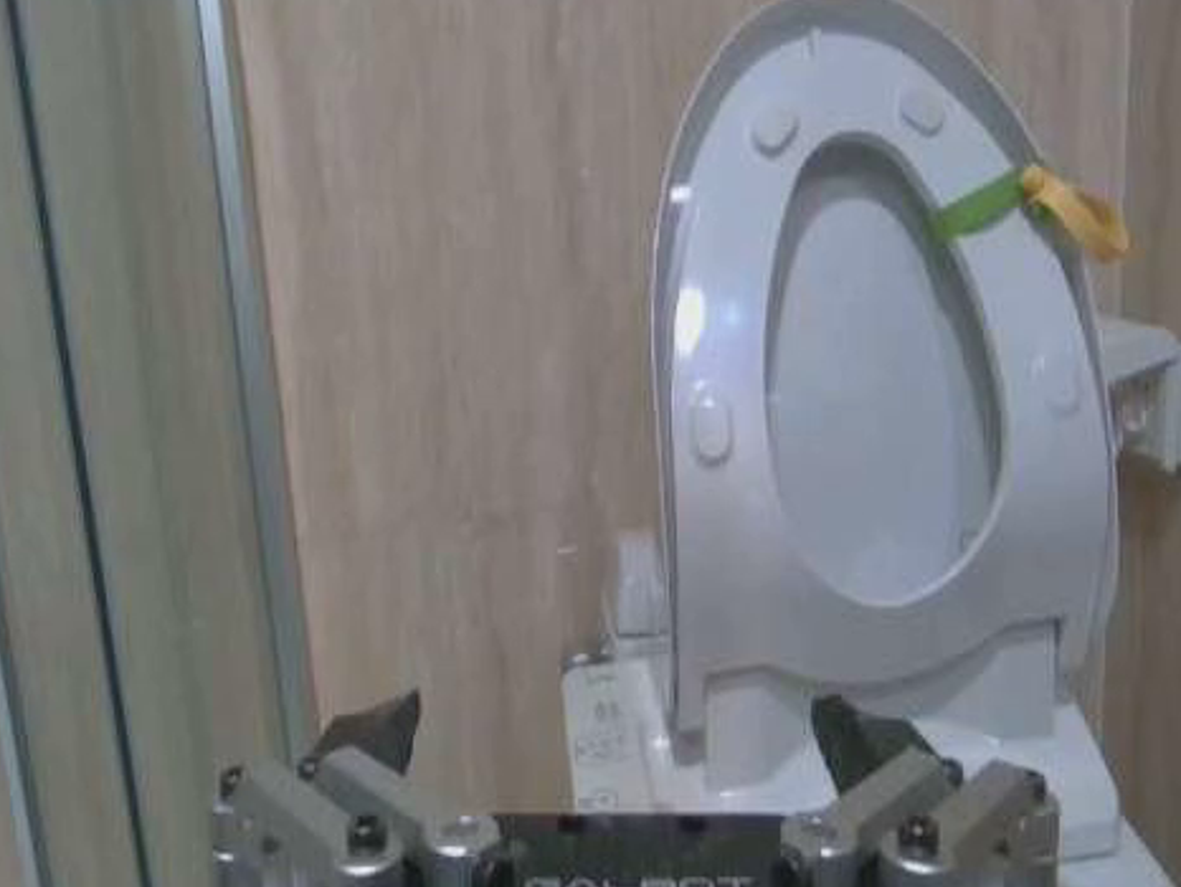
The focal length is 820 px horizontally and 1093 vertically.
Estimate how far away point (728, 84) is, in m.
0.717
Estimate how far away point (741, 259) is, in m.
0.694
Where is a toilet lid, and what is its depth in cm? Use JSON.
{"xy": [885, 439], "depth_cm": 75.2}
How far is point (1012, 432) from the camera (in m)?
0.685
